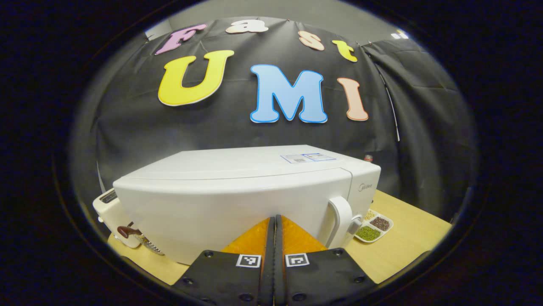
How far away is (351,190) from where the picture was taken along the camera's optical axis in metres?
0.163

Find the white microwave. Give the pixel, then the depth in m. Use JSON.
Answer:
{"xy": [237, 191], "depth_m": 0.127}

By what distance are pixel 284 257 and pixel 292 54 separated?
2.670 ft

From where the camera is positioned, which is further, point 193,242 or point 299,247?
point 193,242

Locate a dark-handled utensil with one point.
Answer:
(129, 231)

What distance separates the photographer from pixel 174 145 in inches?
16.91

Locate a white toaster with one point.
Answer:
(108, 206)

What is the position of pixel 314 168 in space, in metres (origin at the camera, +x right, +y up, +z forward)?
(0.060, -0.021, 0.184)

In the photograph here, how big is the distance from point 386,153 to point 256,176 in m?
0.932

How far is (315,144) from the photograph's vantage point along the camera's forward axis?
1.887 ft

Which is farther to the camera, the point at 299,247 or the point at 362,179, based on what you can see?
the point at 362,179

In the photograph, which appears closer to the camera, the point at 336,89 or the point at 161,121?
the point at 161,121

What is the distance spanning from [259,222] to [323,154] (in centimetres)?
21.4

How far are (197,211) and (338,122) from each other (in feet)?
2.211

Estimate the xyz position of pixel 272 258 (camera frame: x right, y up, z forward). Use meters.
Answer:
(0.000, -0.078, 0.065)

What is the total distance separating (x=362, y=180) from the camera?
16.4 centimetres

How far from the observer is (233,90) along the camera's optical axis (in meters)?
0.471

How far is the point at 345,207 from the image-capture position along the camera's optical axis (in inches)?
5.53

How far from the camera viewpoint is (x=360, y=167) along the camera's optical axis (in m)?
0.178

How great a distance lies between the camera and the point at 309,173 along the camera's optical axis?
0.549 feet
